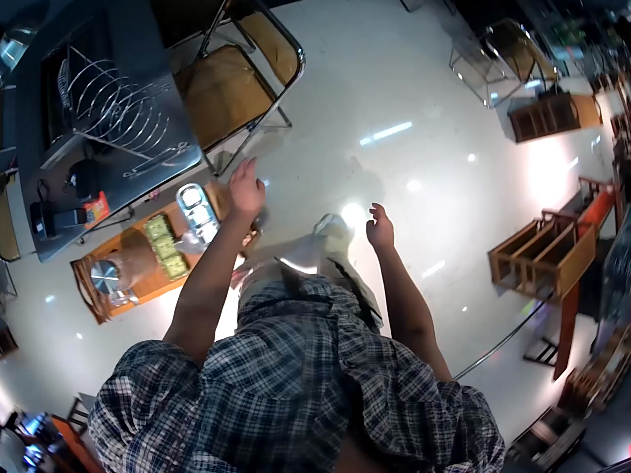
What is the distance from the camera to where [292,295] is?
0.47 m

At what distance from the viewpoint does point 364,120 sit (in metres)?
1.47

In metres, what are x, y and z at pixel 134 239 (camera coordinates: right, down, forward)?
(-0.587, 0.015, 0.740)

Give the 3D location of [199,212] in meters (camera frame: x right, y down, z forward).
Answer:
(-0.340, -0.069, 0.747)

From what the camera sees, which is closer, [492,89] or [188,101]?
[188,101]

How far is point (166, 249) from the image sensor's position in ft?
2.43

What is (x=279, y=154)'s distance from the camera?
1.39m

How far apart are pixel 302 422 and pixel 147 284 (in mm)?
783

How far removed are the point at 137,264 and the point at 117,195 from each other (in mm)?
235

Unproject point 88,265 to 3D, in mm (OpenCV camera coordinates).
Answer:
(-791, 115, 698)

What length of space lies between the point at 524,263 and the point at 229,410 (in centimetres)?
183.3

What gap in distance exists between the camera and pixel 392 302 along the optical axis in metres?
0.52

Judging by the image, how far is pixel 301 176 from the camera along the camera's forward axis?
1.40 metres

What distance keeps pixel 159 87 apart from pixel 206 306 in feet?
2.19

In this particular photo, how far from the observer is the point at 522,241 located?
1.42 m

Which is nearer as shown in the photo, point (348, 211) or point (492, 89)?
point (348, 211)

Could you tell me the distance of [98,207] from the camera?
2.061ft

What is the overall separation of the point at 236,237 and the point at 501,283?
6.422ft

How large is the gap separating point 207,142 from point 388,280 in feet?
3.72

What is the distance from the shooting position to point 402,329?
0.46 meters
